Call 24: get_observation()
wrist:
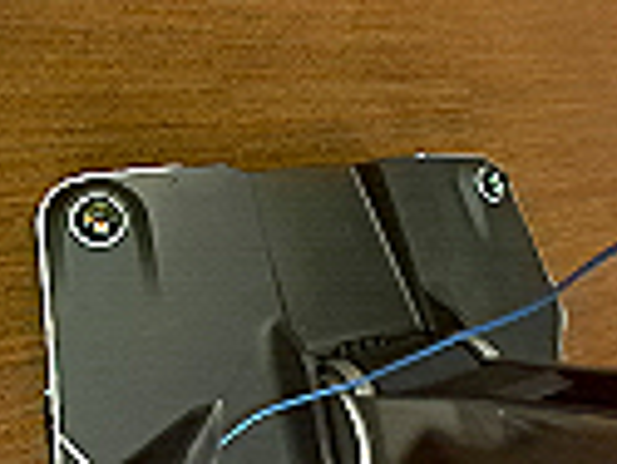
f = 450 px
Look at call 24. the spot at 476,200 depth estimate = 0.66 m
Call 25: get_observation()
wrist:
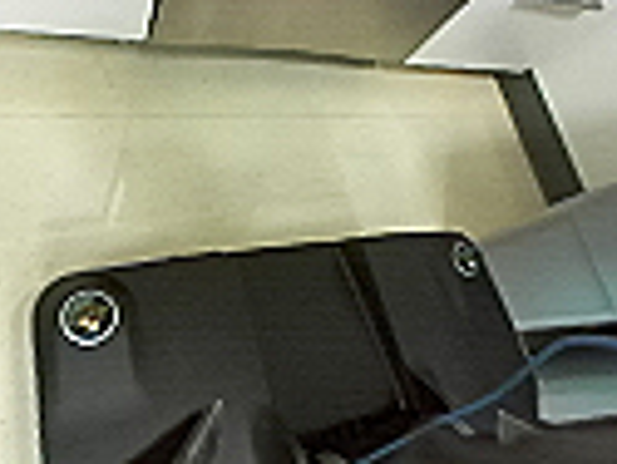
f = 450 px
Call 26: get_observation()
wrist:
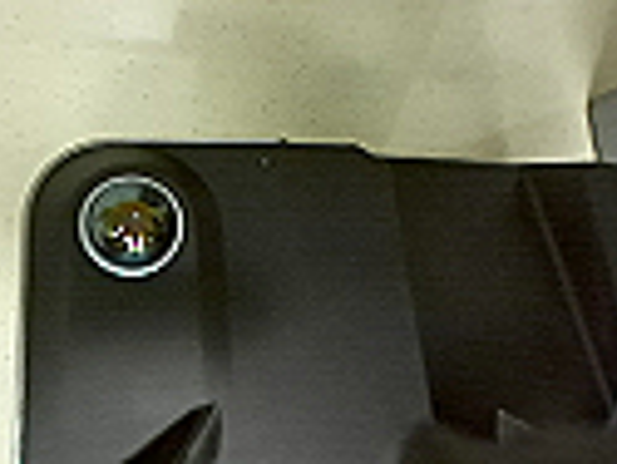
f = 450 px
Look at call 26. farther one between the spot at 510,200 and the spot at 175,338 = the spot at 510,200
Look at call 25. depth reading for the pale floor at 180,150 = 0.87 m
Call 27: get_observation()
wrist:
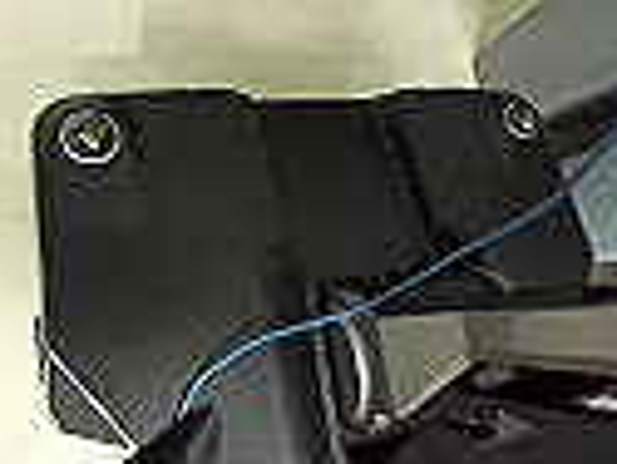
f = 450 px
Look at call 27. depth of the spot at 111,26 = 0.73 m
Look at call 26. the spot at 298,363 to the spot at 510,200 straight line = 0.26 m
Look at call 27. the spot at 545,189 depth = 0.61 m
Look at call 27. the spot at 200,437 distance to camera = 0.10 m
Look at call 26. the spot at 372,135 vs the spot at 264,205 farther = the spot at 372,135
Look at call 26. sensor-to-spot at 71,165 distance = 0.23 m
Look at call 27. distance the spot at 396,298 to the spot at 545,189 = 0.35 m
